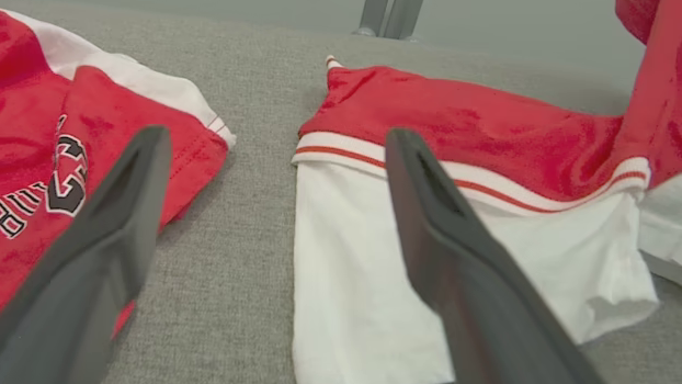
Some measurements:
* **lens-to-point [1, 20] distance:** 10 inches.
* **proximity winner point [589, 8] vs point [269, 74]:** Point [269, 74].
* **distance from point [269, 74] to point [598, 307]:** 9 inches.
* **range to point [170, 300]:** 8 inches.
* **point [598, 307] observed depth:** 8 inches.
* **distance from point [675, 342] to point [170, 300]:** 8 inches.
